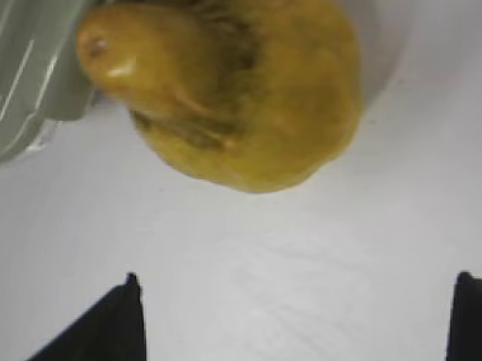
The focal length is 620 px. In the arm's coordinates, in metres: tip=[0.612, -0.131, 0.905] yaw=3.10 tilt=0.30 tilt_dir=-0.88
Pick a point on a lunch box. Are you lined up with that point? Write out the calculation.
Lunch box: pixel (6, 22)
Spot straight below the gripper: (351, 197)
Error right in the picture ≈ -0.098 m
Error up in the picture ≈ 0.059 m
Picture right, in the arm's axes = (cos(yaw), sin(yaw)) = (cos(3.10), sin(3.10)) = (-0.999, 0.042)
Picture up, in the arm's axes = (-sin(yaw), cos(yaw)) = (-0.042, -0.999)
Move = error right × picture right + error up × picture up = -0.098 × (-0.999, 0.042) + 0.059 × (-0.042, -0.999) = (0.095, -0.063) m
Goal = tip + move = (0.612, -0.131) + (0.095, -0.063) = (0.707, -0.194) m
Length of the move = √(0.095² + (-0.063)²) = 0.114 m
Lined up (within 0.02 m)? 0.114 ≥ 0.02, so no
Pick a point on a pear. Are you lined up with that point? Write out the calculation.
Pear: pixel (248, 73)
Spot straight below the gripper: (351, 197)
Error right in the picture ≈ -0.023 m
Error up in the picture ≈ 0.046 m
Picture right, in the arm's axes = (cos(yaw), sin(yaw)) = (cos(3.10), sin(3.10)) = (-0.999, 0.042)
Picture up, in the arm's axes = (-sin(yaw), cos(yaw)) = (-0.042, -0.999)
Move = error right × picture right + error up × picture up = -0.023 × (-0.999, 0.042) + 0.046 × (-0.042, -0.999) = (0.021, -0.047) m
Goal = tip + move = (0.612, -0.131) + (0.021, -0.047) = (0.633, -0.178) m
Length of the move = √(0.021² + (-0.047)²) = 0.051 m
Lined up (within 0.02 m)? 0.051 ≥ 0.02, so no
